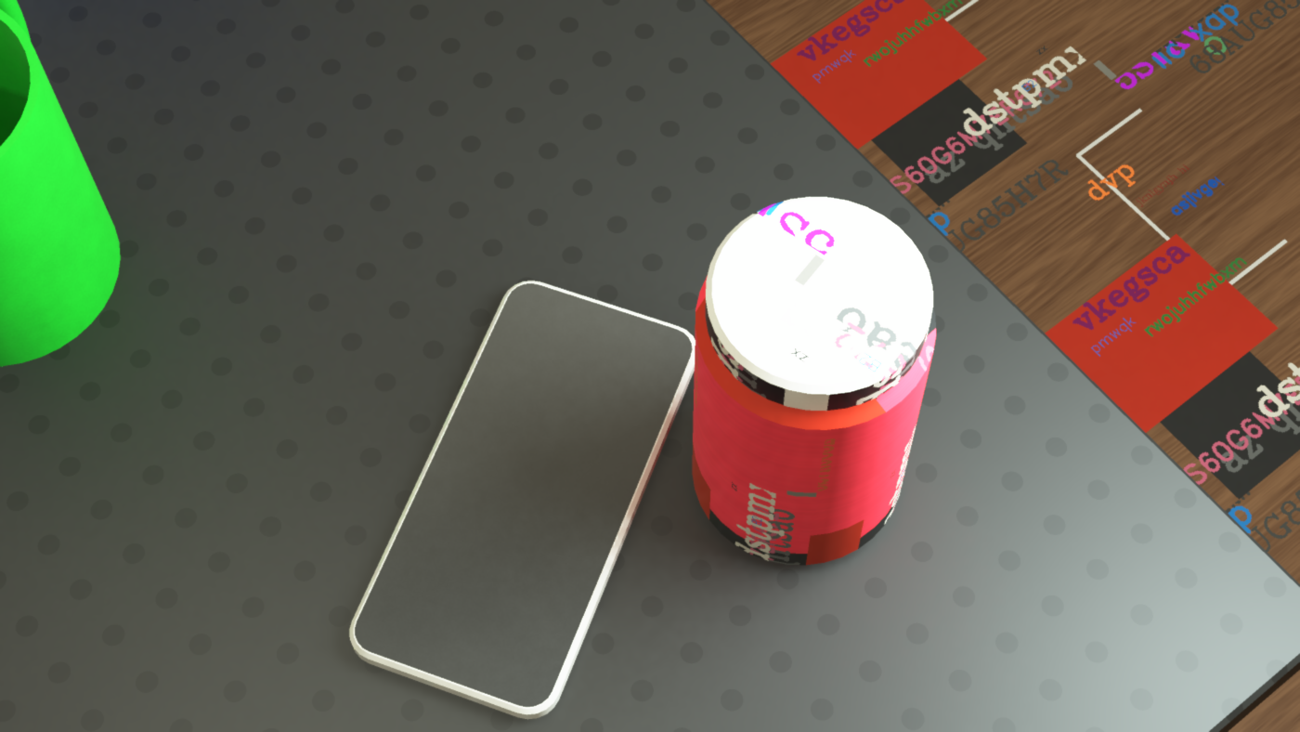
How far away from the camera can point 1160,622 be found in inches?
28.19

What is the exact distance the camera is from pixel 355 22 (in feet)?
2.76

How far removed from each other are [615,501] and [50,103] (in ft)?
0.78

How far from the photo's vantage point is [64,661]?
713 millimetres

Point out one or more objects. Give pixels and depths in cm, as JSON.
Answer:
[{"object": "jar", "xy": [809, 378], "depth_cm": 61.2}]

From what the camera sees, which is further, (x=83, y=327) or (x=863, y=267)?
(x=83, y=327)

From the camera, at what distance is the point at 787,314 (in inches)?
24.50

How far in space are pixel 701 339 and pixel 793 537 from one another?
0.312 feet

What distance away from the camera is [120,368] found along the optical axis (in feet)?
2.52

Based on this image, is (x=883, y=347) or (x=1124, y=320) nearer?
(x=883, y=347)

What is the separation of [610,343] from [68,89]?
0.25 m

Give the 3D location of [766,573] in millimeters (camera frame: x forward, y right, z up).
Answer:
(726, 41, -73)

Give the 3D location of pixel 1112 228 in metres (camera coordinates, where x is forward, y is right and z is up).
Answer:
(1.565, 0.351, 0.105)

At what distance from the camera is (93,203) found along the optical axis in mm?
752

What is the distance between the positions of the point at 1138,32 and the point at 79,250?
110.8 cm

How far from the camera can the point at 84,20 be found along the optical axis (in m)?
0.84

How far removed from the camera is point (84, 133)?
2.678 ft

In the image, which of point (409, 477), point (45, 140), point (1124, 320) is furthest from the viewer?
point (1124, 320)
